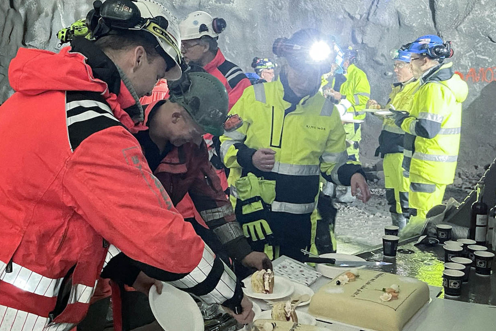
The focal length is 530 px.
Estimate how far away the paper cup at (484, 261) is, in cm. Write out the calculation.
Endpoints: (484, 250), (484, 275)
Actual size ≈ 9.5 cm
Size in pixels = 275 - 250 = 25 px
Distance from the camera = focal length * actual size / size in pixels = 530 * 9.5 / 25 = 201.4 cm
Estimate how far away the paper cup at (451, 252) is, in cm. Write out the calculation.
Endpoints: (448, 241), (448, 261)
Actual size ≈ 8.0 cm
Size in pixels = 261 - 241 = 20 px
Distance from the camera = focal length * actual size / size in pixels = 530 * 8.0 / 20 = 212.0 cm
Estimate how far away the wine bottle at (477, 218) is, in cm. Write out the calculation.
Endpoints: (481, 183), (478, 244)
Actual size ≈ 26.9 cm
Size in pixels = sqrt((481 - 478)^2 + (244 - 183)^2) = 61 px
Distance from the camera = focal length * actual size / size in pixels = 530 * 26.9 / 61 = 233.7 cm
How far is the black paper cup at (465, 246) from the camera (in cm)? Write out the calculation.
Endpoints: (457, 241), (475, 241)
Actual size ≈ 7.6 cm
Size in pixels = 475 - 457 = 18 px
Distance from the camera = focal length * actual size / size in pixels = 530 * 7.6 / 18 = 223.8 cm
